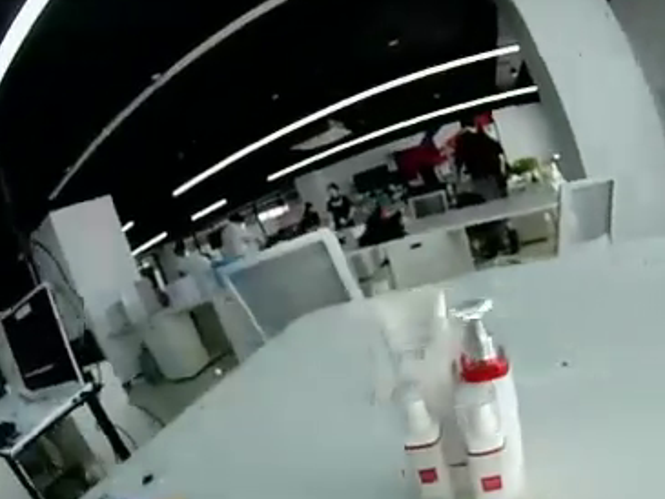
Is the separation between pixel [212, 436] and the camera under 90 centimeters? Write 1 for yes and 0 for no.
1

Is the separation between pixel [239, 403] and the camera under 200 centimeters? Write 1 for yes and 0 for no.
1

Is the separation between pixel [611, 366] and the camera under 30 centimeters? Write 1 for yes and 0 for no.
0

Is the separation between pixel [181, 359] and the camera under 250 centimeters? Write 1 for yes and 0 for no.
0

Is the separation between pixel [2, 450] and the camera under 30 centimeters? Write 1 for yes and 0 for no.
0

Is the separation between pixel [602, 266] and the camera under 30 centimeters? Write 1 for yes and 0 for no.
0

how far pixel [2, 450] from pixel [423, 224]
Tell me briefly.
About 277 centimeters.

